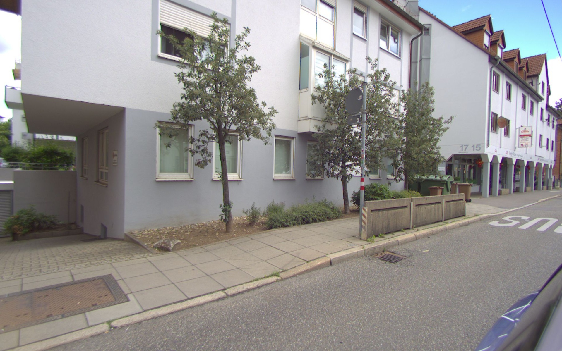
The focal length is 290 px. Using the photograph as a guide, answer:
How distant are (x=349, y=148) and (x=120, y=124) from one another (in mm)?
6045

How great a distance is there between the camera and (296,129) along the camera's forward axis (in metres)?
9.84

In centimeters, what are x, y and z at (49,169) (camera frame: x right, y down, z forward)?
(-1102, -14, 1404)

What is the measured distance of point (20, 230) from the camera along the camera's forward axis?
433 inches

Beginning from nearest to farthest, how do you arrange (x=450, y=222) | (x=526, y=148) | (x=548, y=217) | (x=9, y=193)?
1. (x=450, y=222)
2. (x=548, y=217)
3. (x=9, y=193)
4. (x=526, y=148)

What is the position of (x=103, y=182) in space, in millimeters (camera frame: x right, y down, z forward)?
(-5183, 306, 8654)

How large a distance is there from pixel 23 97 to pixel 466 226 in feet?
38.0

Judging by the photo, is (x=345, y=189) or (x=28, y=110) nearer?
(x=28, y=110)

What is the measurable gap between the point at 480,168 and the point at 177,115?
1139 inches

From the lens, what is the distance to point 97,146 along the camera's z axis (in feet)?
31.5

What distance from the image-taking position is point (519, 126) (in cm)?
2423

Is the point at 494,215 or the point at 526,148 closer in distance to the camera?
the point at 494,215

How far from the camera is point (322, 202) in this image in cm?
879

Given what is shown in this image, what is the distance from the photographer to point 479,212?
10.6 meters

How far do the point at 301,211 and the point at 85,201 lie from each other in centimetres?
927

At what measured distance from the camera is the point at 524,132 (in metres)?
23.9

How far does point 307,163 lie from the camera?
10.2 metres

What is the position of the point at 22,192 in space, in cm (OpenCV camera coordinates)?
(-1117, 84, 1277)

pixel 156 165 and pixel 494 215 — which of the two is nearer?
pixel 156 165

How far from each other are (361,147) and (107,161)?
26.1 feet

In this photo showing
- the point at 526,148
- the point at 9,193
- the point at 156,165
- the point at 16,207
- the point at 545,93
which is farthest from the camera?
the point at 545,93

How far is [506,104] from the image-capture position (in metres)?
21.7

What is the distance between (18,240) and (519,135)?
108 ft
